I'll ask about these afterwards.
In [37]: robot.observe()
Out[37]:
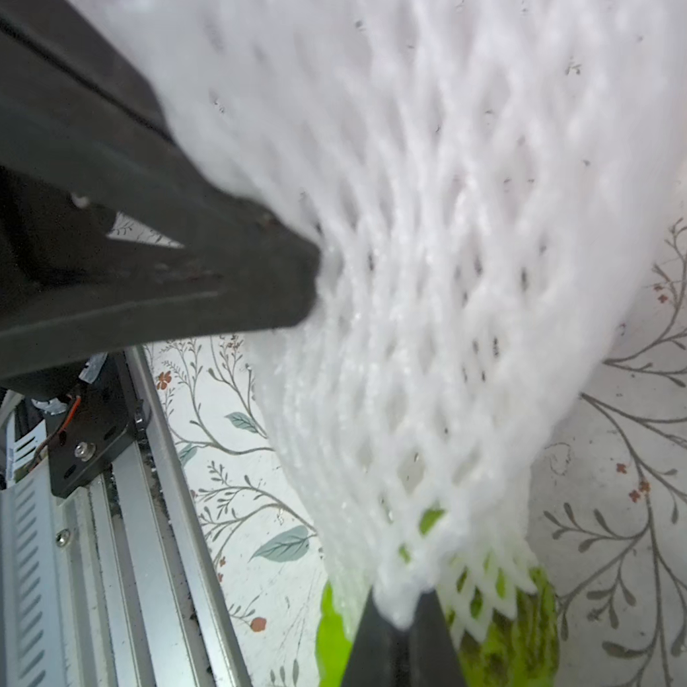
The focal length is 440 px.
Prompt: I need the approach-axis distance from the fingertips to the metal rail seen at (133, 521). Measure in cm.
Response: 13.6

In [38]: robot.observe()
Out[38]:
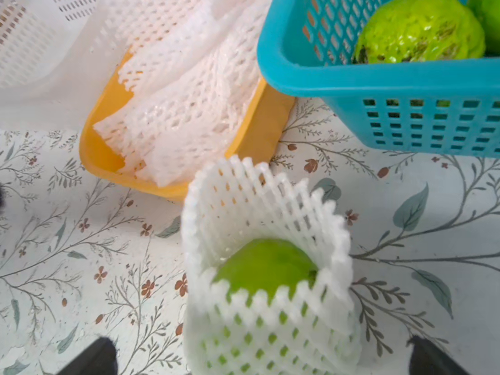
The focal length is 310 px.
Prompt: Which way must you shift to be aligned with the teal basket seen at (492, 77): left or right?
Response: right

